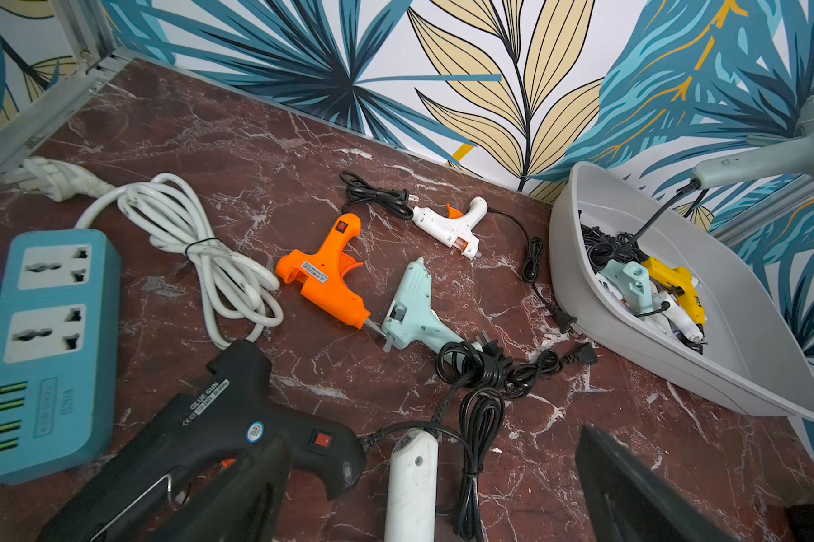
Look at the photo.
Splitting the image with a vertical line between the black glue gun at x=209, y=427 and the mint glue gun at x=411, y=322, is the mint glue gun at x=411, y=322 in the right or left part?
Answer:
right
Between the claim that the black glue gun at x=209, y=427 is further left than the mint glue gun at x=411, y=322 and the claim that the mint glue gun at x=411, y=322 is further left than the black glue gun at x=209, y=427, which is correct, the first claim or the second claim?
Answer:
the first claim
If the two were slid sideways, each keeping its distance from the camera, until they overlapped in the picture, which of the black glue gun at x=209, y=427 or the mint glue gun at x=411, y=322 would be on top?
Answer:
the black glue gun
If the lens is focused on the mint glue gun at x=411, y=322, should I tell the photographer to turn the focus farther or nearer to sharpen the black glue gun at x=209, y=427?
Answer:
nearer
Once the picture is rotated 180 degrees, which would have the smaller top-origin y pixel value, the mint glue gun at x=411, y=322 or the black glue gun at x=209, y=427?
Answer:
the black glue gun
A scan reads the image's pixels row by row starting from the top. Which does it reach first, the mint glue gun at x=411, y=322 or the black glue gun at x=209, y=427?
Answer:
the mint glue gun
